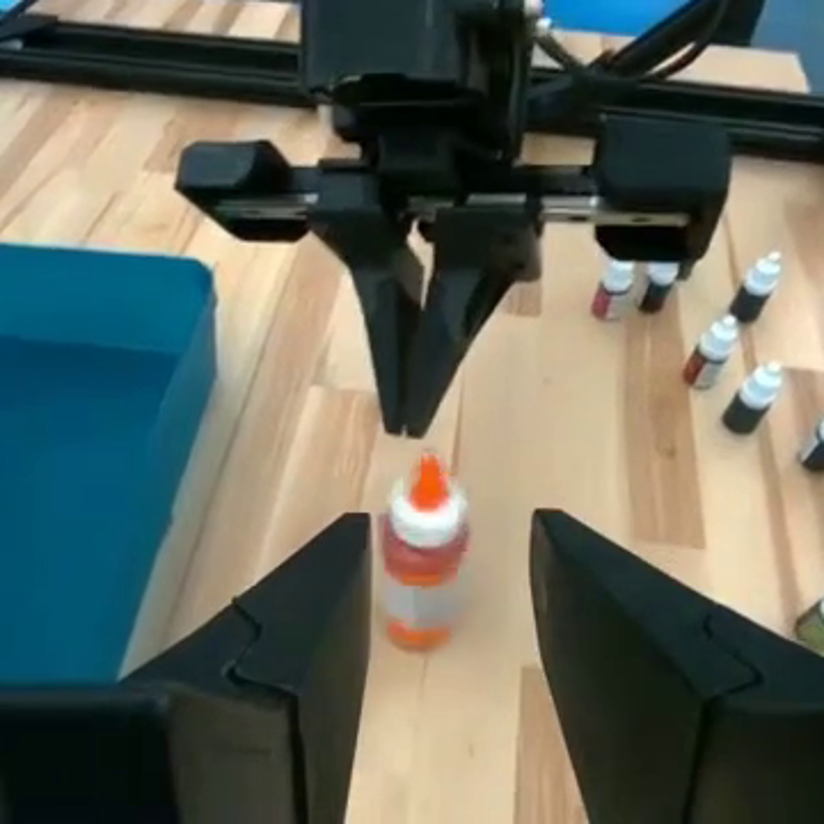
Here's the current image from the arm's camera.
What vertical correction in the tool frame aligns the tool tip with the bottle @ 420,557? Round it. Reply in plain English.
Seen from the wrist camera, the bottle @ 420,557 sits off the gripper axis vertically, at 9cm down.
Would a 30cm advance of the TCP along its approach vector fall short of the bottle @ 420,557? Yes or no?
no
